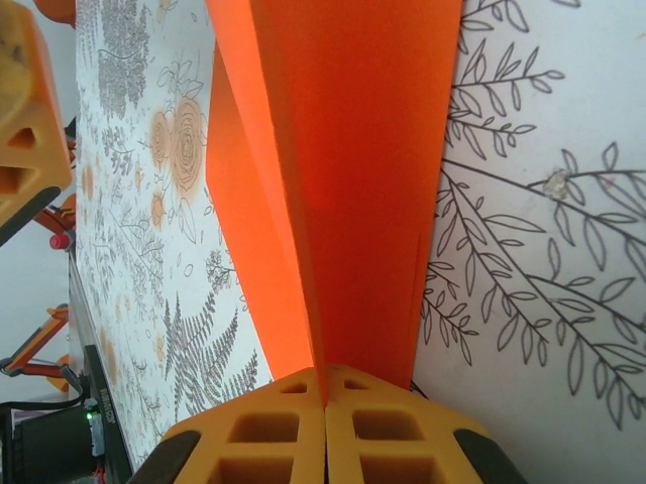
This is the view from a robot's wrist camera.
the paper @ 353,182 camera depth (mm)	82
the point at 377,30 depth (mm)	75
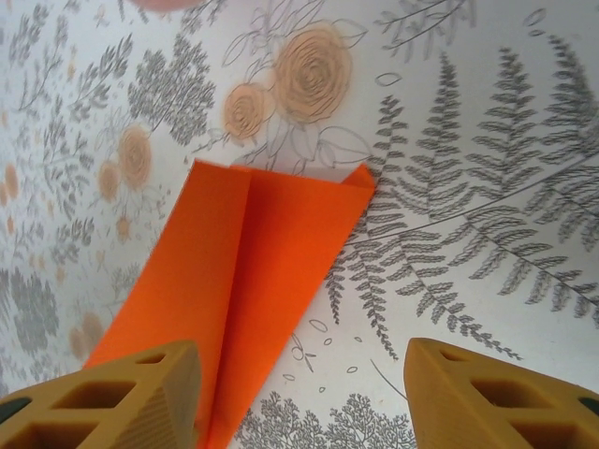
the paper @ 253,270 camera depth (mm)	176
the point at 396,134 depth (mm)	135
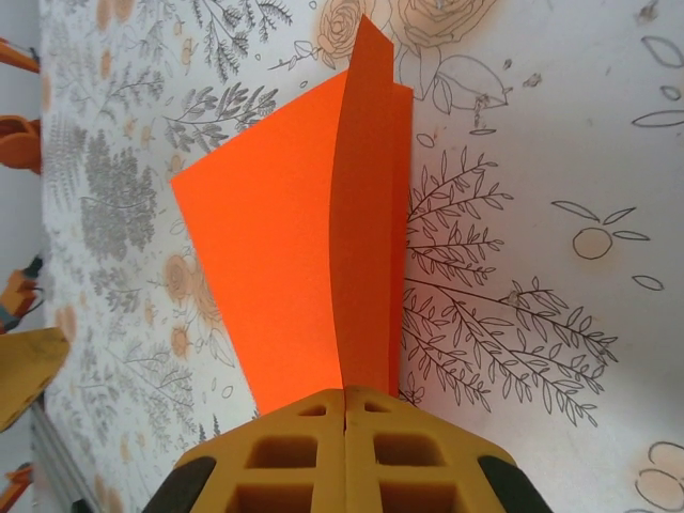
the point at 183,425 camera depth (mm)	261
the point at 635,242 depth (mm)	98
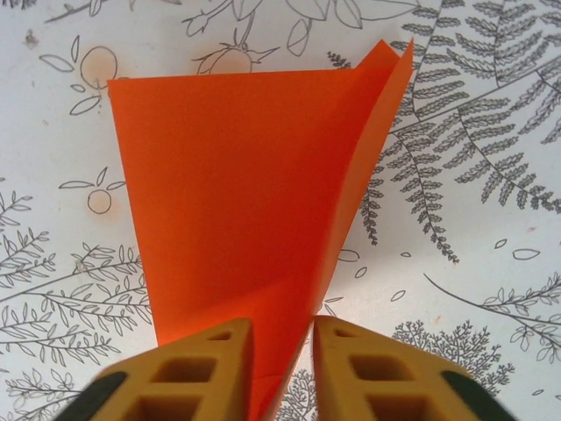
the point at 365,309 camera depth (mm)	120
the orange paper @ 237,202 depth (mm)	108
